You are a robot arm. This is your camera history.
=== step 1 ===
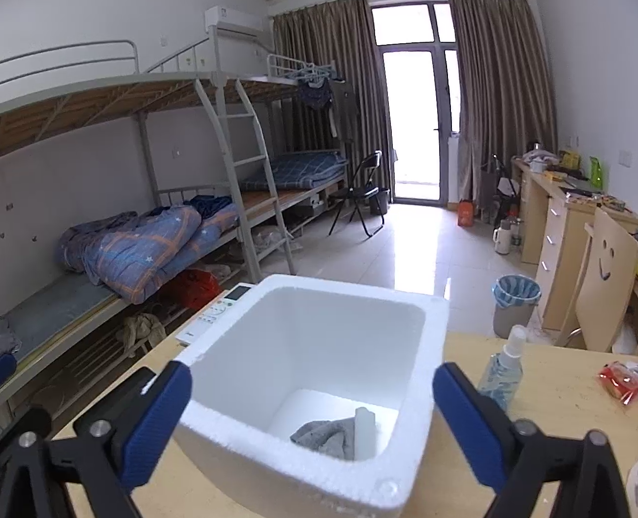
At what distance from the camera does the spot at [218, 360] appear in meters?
0.21 m.
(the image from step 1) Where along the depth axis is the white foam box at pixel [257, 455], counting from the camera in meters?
0.12 m.
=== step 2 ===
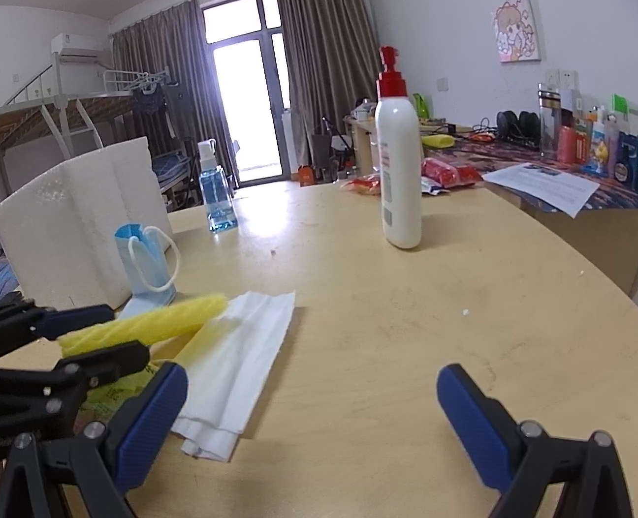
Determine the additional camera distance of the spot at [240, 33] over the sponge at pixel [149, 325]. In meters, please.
2.74 m.
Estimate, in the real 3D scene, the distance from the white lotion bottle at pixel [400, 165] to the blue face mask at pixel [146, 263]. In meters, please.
0.24 m.
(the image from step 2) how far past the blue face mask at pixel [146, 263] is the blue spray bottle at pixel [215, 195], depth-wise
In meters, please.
0.16 m.
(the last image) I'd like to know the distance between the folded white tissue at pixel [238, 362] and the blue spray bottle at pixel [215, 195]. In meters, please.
0.28 m.
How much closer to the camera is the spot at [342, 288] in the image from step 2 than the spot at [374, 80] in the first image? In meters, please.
2.80 m.
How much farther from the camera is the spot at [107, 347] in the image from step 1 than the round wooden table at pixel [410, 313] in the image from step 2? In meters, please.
1.24 m.
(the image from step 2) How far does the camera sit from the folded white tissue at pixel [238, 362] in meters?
0.17 m.
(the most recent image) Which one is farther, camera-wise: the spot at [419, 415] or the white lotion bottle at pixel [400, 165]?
The white lotion bottle at pixel [400, 165].
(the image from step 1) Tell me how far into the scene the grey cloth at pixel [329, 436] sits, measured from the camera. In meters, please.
0.25 m.
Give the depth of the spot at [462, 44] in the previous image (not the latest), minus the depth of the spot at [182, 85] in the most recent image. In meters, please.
-0.61 m.
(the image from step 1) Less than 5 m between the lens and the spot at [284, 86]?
Yes.
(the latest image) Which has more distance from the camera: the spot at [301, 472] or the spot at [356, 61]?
The spot at [356, 61].
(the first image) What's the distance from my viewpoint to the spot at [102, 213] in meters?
1.89 m.
